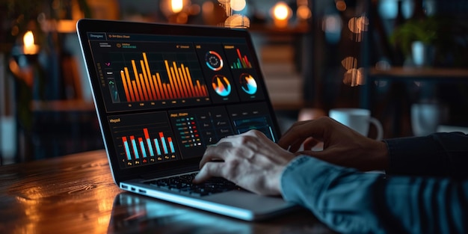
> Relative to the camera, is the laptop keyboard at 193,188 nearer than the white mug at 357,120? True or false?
True.
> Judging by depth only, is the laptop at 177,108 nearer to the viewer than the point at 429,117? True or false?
True.
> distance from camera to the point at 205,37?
50.4 inches.
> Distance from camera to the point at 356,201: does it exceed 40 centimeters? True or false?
True.
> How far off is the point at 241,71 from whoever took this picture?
51.3 inches.
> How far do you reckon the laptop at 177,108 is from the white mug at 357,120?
16.6 inches.
